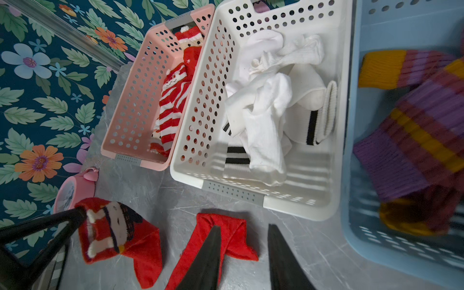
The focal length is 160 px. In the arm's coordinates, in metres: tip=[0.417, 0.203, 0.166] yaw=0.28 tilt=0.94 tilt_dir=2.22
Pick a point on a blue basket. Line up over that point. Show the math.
Blue basket: at (394, 24)
Spot straight below the gripper: (289, 222)
Offset right in the picture ≈ 0.174 m
Offset up in the picture ≈ 0.242 m
Picture right, in the arm's axes = (cos(yaw), sin(yaw)) = (cos(0.28), sin(0.28)) = (0.961, 0.276)
Picture up, in the arm's axes = (-sin(yaw), cos(yaw)) = (-0.276, 0.961)
Move = offset right × picture right + offset up × picture up = 0.174 × (0.961, 0.276) + 0.242 × (-0.276, 0.961) = (0.100, 0.281) m
New position = tip + move = (0.417, 0.203) + (0.100, 0.281) = (0.517, 0.484) m
Length of the move = √(0.100² + 0.281²) = 0.298 m
Lined up to begin with (within 0.02 m)? 0.298 ≥ 0.02, so no
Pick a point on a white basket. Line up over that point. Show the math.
White basket: at (311, 159)
Spot straight below the gripper: (289, 222)
Offset right in the picture ≈ 0.040 m
Offset up in the picture ≈ 0.077 m
Picture right, in the arm's axes = (cos(yaw), sin(yaw)) = (cos(0.28), sin(0.28)) = (0.961, 0.276)
Picture up, in the arm's axes = (-sin(yaw), cos(yaw)) = (-0.276, 0.961)
Move = offset right × picture right + offset up × picture up = 0.040 × (0.961, 0.276) + 0.077 × (-0.276, 0.961) = (0.017, 0.085) m
New position = tip + move = (0.417, 0.203) + (0.017, 0.085) = (0.434, 0.288) m
Length of the move = √(0.017² + 0.085²) = 0.087 m
Lined up to begin with (within 0.02 m)? 0.087 ≥ 0.02, so no
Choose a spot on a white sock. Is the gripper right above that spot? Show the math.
White sock: at (303, 50)
Spot straight below the gripper: (289, 222)
Offset right in the picture ≈ 0.053 m
Offset up in the picture ≈ 0.221 m
Picture right, in the arm's axes = (cos(yaw), sin(yaw)) = (cos(0.28), sin(0.28)) = (0.961, 0.276)
Picture up, in the arm's axes = (-sin(yaw), cos(yaw)) = (-0.276, 0.961)
Move = offset right × picture right + offset up × picture up = 0.053 × (0.961, 0.276) + 0.221 × (-0.276, 0.961) = (-0.010, 0.227) m
New position = tip + move = (0.417, 0.203) + (-0.010, 0.227) = (0.407, 0.430) m
Length of the move = √((-0.010)² + 0.227²) = 0.227 m
Lined up (within 0.02 m)? 0.227 ≥ 0.02, so no
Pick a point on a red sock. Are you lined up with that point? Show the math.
Red sock: at (115, 232)
Spot straight below the gripper: (289, 222)
Offset right in the picture ≈ -0.203 m
Offset up in the picture ≈ -0.012 m
Picture right, in the arm's axes = (cos(yaw), sin(yaw)) = (cos(0.28), sin(0.28)) = (0.961, 0.276)
Picture up, in the arm's axes = (-sin(yaw), cos(yaw)) = (-0.276, 0.961)
Move = offset right × picture right + offset up × picture up = -0.203 × (0.961, 0.276) + (-0.012) × (-0.276, 0.961) = (-0.192, -0.068) m
New position = tip + move = (0.417, 0.203) + (-0.192, -0.068) = (0.225, 0.135) m
Length of the move = √((-0.192)² + (-0.068)²) = 0.204 m
Lined up (within 0.02 m)? 0.204 ≥ 0.02, so no
